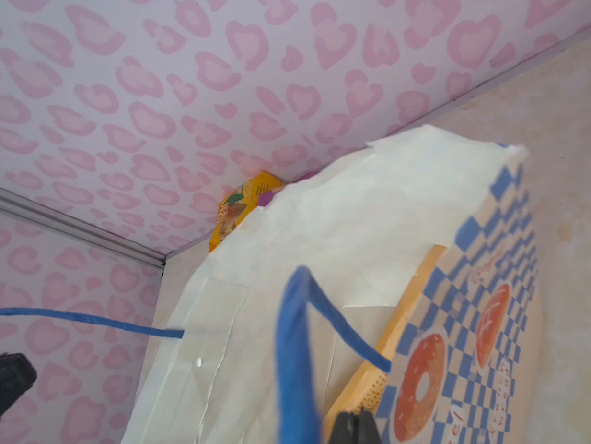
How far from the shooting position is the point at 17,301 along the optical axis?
76.4cm

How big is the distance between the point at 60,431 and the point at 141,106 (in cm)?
64.3

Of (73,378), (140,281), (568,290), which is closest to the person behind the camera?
(568,290)

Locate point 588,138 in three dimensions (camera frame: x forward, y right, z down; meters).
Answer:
(0.333, 0.346, -0.093)

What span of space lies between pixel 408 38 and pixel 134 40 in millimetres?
381

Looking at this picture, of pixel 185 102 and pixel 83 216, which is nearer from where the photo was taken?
pixel 185 102

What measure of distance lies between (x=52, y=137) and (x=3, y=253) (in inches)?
11.24

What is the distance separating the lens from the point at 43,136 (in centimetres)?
66.4

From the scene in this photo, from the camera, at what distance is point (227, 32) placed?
1.586 ft

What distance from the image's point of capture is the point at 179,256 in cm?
90.2

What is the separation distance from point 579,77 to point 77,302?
103.8cm

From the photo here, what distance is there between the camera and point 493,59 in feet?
1.497

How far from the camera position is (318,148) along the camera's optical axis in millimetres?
626

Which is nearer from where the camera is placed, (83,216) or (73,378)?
(73,378)

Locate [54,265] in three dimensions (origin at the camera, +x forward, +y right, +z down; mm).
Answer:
(830, -533, 97)

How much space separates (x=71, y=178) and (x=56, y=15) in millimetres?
338

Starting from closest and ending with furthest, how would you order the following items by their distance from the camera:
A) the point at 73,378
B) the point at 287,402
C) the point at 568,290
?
1. the point at 287,402
2. the point at 568,290
3. the point at 73,378

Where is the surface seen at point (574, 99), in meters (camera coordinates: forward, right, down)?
(0.361, 0.352, -0.146)

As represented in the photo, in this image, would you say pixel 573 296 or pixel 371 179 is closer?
pixel 371 179

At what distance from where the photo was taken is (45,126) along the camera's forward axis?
25.41 inches

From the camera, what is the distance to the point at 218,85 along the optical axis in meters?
0.548

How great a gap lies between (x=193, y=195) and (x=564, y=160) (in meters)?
0.684

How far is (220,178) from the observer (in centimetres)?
71.6
